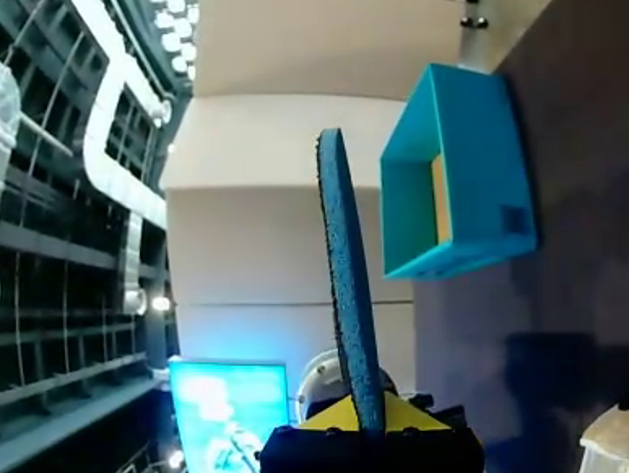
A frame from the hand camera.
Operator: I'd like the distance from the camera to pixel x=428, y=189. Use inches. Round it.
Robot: about 32 inches
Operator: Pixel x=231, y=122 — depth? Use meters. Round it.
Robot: about 1.94 meters
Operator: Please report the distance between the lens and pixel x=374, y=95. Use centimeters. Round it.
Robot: about 211 centimeters
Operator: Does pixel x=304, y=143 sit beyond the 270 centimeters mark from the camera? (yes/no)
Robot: no
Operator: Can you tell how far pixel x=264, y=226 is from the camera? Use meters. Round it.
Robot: about 1.82 meters
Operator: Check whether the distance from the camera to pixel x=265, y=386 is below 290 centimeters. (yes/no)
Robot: yes
